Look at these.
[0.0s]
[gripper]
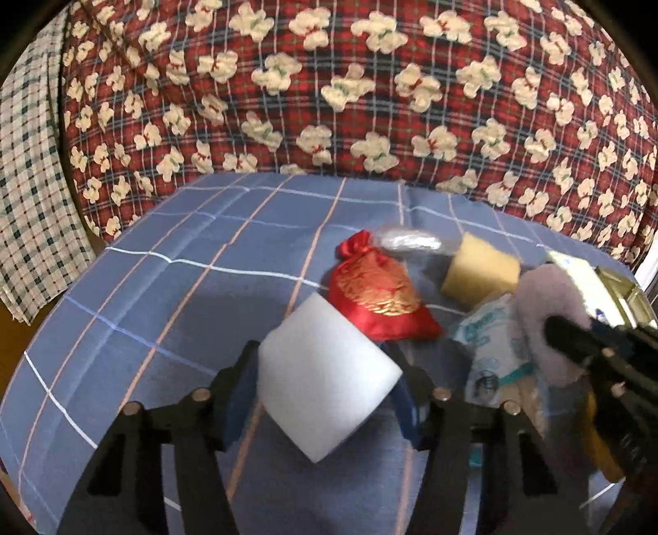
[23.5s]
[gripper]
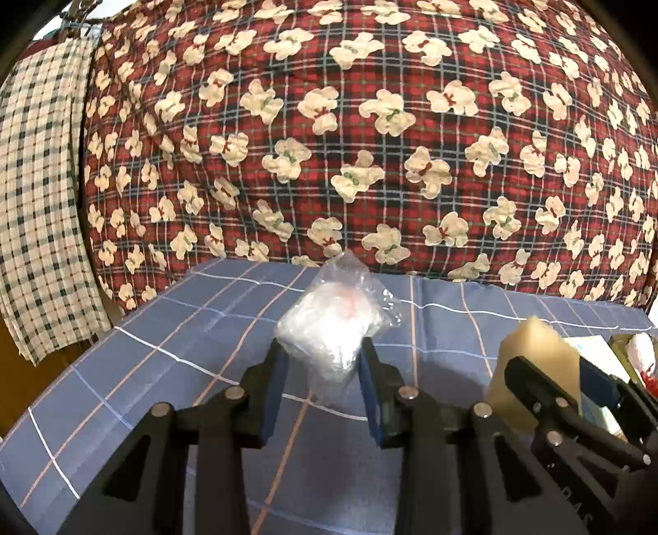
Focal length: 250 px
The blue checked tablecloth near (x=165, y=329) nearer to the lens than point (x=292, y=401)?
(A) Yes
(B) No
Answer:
B
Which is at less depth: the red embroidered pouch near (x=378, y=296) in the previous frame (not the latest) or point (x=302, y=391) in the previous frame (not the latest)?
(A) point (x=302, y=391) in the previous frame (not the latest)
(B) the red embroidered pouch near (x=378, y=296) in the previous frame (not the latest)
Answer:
A
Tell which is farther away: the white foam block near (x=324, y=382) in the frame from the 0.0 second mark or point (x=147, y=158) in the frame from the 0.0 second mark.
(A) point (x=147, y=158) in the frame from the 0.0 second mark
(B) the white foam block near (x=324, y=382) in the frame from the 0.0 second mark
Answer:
A
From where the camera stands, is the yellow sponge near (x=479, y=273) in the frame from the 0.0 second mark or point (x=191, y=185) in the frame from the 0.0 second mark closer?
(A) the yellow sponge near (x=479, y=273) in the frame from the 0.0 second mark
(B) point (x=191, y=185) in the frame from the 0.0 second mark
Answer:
A
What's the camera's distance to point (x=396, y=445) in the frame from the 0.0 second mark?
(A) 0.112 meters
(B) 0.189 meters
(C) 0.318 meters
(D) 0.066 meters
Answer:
A
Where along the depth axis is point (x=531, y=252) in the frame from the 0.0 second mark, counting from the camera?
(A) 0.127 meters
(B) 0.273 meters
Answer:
B
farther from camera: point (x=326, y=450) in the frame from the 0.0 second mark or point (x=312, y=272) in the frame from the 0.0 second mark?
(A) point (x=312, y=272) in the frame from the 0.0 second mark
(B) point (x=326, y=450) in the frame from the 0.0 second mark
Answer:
A
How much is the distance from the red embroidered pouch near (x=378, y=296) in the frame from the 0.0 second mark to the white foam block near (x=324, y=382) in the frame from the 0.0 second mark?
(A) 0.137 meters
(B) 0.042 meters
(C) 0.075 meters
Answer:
C
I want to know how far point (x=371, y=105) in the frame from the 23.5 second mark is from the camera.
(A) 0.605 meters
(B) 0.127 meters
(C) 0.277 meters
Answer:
C
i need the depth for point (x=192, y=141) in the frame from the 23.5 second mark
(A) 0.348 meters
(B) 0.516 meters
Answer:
A
